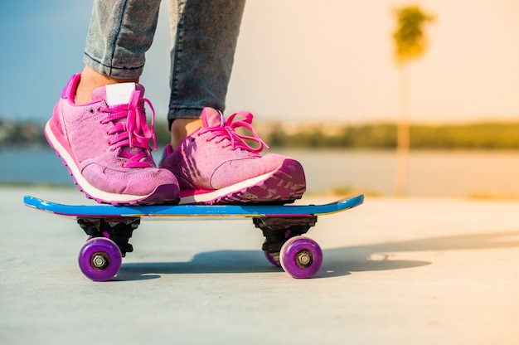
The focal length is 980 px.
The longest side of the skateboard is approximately 45cm.
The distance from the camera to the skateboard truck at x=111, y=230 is 134cm.
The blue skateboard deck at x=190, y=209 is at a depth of 130cm.
